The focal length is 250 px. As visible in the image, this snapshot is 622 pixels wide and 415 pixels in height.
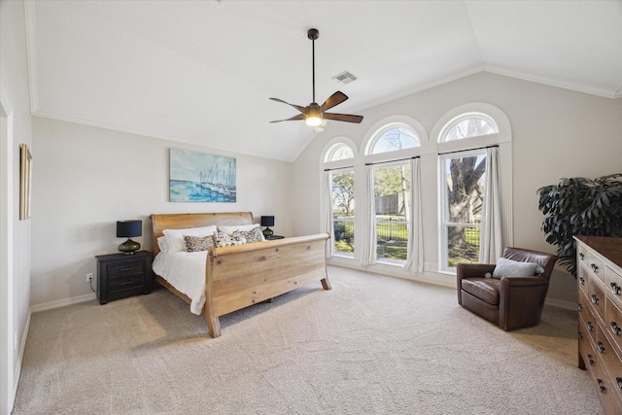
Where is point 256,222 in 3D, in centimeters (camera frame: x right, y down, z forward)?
(-132, 35, 608)

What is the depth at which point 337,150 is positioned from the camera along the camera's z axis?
593cm

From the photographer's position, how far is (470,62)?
3.79m

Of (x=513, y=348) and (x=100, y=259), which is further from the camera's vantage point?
(x=100, y=259)

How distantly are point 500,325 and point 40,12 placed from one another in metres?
5.86

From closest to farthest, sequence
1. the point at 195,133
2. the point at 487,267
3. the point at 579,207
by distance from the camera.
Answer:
the point at 579,207 → the point at 487,267 → the point at 195,133

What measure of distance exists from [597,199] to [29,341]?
595 cm

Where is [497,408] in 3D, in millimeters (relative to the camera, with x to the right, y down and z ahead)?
(1258, 1359, 1705)

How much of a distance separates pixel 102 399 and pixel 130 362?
17.9 inches

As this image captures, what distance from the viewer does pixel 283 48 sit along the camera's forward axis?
3354 mm

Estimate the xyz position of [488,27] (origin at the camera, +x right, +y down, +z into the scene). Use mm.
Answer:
(1980, -2007, 2816)

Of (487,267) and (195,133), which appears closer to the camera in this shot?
(487,267)

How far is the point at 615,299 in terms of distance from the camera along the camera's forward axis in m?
1.41

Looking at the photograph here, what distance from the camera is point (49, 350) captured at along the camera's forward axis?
7.94 feet

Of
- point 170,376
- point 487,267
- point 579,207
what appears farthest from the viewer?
point 487,267

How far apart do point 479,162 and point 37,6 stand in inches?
230

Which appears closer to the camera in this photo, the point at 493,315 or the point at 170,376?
the point at 170,376

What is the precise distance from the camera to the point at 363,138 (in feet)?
17.3

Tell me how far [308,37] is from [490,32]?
6.91 feet

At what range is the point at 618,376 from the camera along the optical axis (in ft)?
4.45

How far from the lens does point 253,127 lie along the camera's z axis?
17.3 feet

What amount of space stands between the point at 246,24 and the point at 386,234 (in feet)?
13.7

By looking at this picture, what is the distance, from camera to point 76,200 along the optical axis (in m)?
3.66
